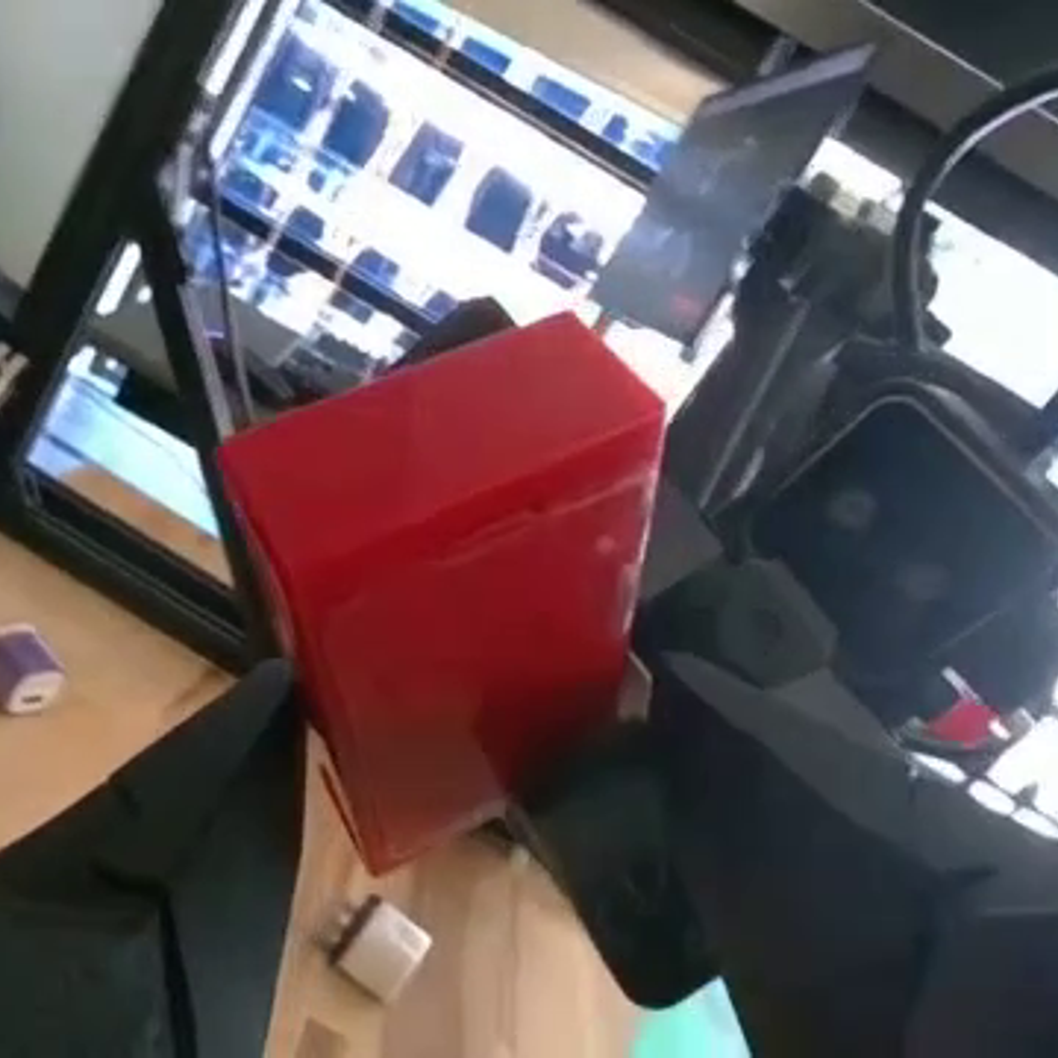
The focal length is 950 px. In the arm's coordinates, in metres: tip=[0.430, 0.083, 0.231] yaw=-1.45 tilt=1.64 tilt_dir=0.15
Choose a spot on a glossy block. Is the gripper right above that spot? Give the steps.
Glossy block: at (459, 589)
Going straight down, the gripper lands at: (414, 819)
Gap right in the image ≈ -0.016 m (as if seen from straight overhead; perspective puts the point's pixel right of the landing spot)
Gap up in the image ≈ -0.022 m (as if seen from straight overhead; perspective puts the point's pixel above the landing spot)
Image right, in the arm's axes = (cos(yaw), sin(yaw)) = (cos(-1.45), sin(-1.45)) = (0.121, -0.993)
Image up, in the arm's axes = (-sin(yaw), cos(yaw)) = (0.993, 0.121)
Move = gap right × image right + gap up × image up = -0.016 × (0.121, -0.993) + (-0.022) × (0.993, 0.121) = (-0.024, 0.013) m
Target = tip + move = (0.430, 0.083) + (-0.024, 0.013) = (0.406, 0.096) m
Length of the move = √((-0.024)² + 0.013²) = 0.027 m
Lined up (within 0.02 m)? 0.027 ≥ 0.02, so no
